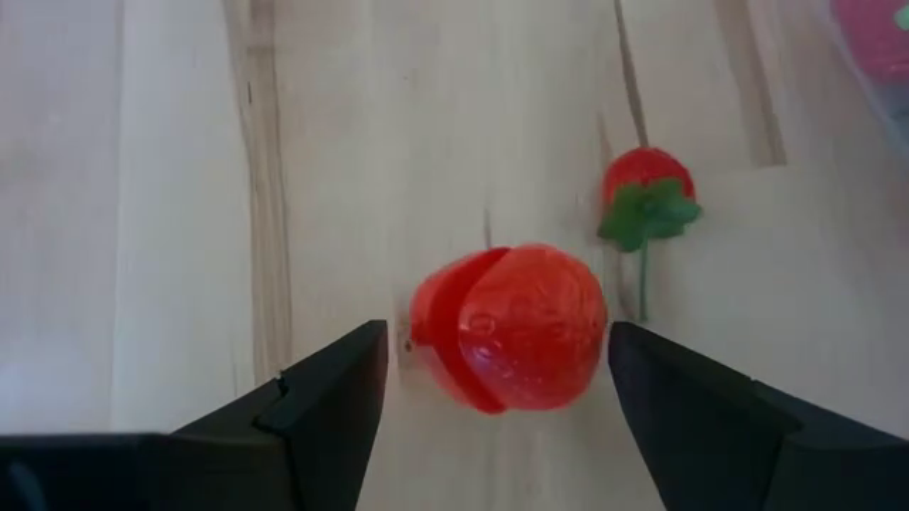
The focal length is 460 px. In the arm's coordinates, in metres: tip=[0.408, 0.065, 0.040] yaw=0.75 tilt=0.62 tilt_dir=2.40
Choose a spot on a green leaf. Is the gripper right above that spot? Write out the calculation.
Green leaf: at (646, 185)
Spot straight below the gripper: (500, 340)
Error right in the image: about 0.042 m
Error up in the image: about 0.044 m
Image right, in the arm's axes = (cos(yaw), sin(yaw)) = (cos(0.75), sin(0.75)) = (0.732, 0.682)
Image up, in the arm's axes = (-sin(yaw), cos(yaw)) = (-0.682, 0.732)
Move = error right * image right + error up * image up = 0.042 * (0.732, 0.682) + 0.044 * (-0.682, 0.732) = (0.001, 0.061) m
Goal = tip + move = (0.408, 0.065) + (0.001, 0.061) = (0.409, 0.126) m
Distance to move = sqrt(0.001^2 + 0.061^2) = 0.061 m
Lined up (within 0.02 m)? 0.061 >= 0.02, so no
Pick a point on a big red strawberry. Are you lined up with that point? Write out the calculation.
Big red strawberry: at (513, 348)
Spot straight below the gripper: (500, 340)
Error right in the image: about 0.003 m
Error up in the image: about -0.003 m
Image right, in the arm's axes = (cos(yaw), sin(yaw)) = (cos(0.75), sin(0.75)) = (0.732, 0.682)
Image up, in the arm's axes = (-sin(yaw), cos(yaw)) = (-0.682, 0.732)
Move = error right * image right + error up * image up = 0.003 * (0.732, 0.682) + (-0.003) * (-0.682, 0.732) = (0.004, 0.000) m
Goal = tip + move = (0.408, 0.065) + (0.004, 0.000) = (0.412, 0.065) m
Distance to move = sqrt(0.004^2 + 0.000^2) = 0.004 m
Lined up (within 0.02 m)? 0.004 < 0.02, so yes
